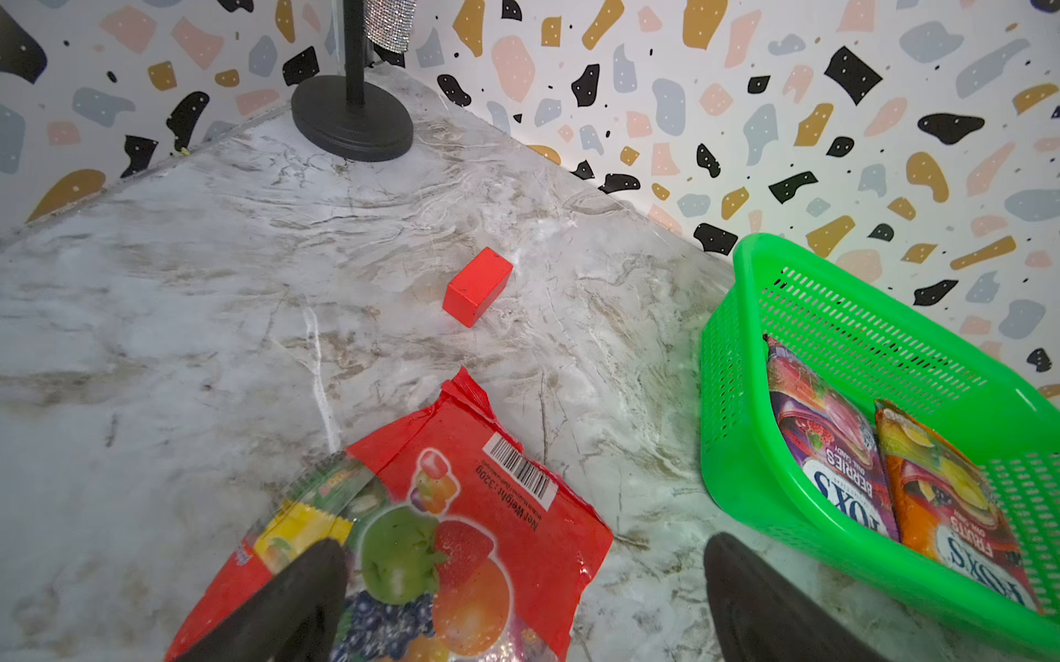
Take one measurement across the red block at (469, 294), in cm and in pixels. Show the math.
True size ≈ 6.2 cm
Edges: (451, 315), (502, 256)
Size in the image = √((502 - 451)² + (315 - 256)²) = 78 px
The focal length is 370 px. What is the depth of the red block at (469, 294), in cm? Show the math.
Distance from the camera = focal length · true size / size in the image = 370 · 6.2 / 78 = 29.4 cm
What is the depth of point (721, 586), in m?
0.086
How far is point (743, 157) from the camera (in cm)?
42.8
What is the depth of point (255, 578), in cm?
14.3
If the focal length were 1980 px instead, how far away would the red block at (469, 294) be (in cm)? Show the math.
Distance from the camera = focal length · true size / size in the image = 1980 · 6.2 / 78 = 157.4 cm
